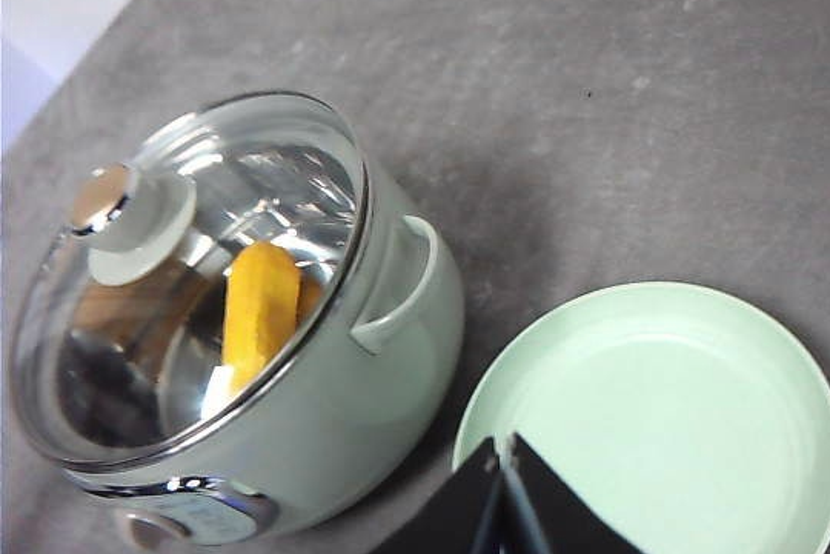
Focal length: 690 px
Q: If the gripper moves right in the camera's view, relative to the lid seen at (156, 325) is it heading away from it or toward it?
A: away from it
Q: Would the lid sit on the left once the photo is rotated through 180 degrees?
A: no
